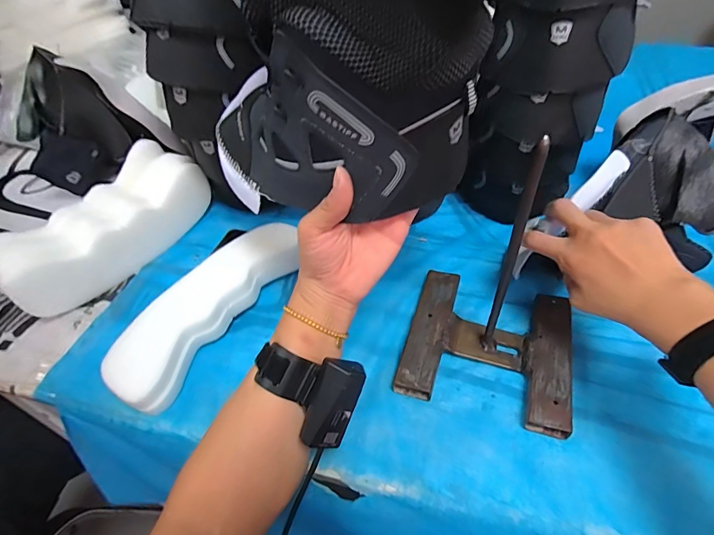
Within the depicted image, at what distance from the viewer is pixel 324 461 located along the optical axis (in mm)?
373

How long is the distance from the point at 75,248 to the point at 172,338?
18.9 cm

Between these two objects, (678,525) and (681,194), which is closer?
(678,525)

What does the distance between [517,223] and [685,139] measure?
258 mm

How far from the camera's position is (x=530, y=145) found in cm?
47.5

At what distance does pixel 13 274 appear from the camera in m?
0.48

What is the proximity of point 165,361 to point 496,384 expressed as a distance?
13.28 inches

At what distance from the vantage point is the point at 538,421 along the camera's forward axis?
364 millimetres

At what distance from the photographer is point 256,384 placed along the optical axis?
1.132 ft

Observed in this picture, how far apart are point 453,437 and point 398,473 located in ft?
0.20

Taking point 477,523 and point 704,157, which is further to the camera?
point 704,157

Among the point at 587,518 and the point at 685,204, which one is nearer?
the point at 587,518

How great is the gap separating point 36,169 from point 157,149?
0.20m

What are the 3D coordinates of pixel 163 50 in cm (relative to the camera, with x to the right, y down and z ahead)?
(-20.7, -23.3, 47.7)

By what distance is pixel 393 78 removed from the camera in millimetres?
241

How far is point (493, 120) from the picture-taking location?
496 mm

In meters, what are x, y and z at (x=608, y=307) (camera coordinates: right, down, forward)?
(0.208, 0.033, 0.328)

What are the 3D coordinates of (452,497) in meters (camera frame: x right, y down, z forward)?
(0.084, 0.199, 0.342)

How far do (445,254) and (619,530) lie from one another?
347 millimetres

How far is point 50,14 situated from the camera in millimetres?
889

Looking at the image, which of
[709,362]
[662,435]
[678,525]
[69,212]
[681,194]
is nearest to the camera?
[709,362]

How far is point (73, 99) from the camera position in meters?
0.63

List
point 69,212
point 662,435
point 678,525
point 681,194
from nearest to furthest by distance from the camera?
point 678,525 → point 662,435 → point 681,194 → point 69,212
